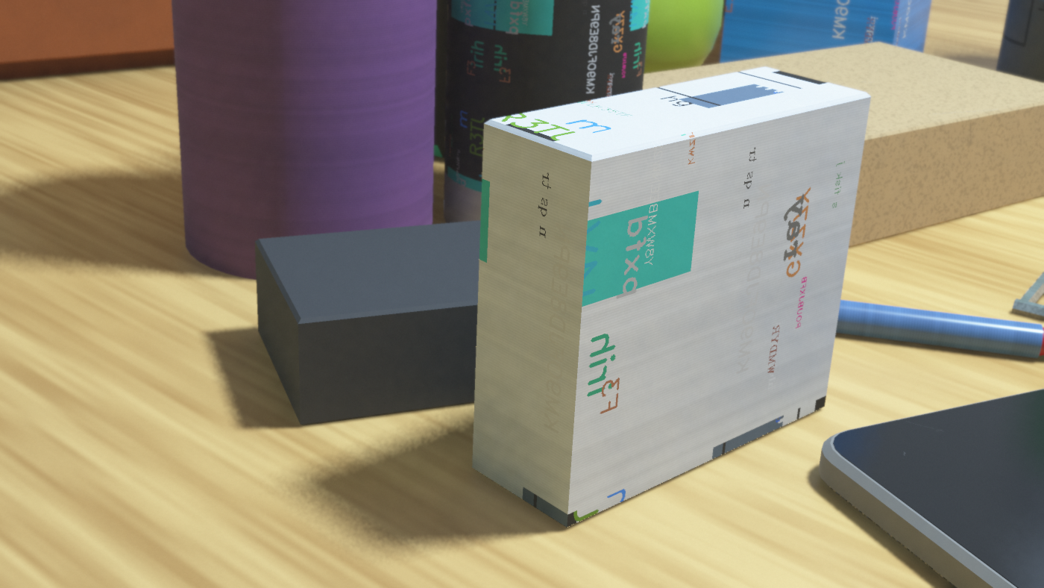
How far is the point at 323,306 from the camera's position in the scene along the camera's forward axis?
10.88 inches

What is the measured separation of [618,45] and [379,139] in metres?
0.073

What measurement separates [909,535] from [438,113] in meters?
0.251

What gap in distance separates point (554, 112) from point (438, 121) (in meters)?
0.210

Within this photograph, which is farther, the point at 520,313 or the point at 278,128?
the point at 278,128

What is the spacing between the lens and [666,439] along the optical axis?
0.851ft

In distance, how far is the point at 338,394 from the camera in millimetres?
279

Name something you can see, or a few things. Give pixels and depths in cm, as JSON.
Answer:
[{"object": "box", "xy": [658, 280], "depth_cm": 24.1}]

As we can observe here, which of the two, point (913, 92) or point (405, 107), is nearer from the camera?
point (405, 107)

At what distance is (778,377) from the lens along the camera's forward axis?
0.280 meters

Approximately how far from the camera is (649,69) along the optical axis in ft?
1.691

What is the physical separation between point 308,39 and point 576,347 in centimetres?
13.3

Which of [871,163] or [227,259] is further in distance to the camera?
[871,163]

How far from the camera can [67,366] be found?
0.300m

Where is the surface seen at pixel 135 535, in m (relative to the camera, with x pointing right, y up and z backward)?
(-0.070, -0.044, -0.240)

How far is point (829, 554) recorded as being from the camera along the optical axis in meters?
0.244

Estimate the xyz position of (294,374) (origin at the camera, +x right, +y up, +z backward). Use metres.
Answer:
(-0.048, -0.017, -0.279)

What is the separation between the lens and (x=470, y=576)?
0.763 ft
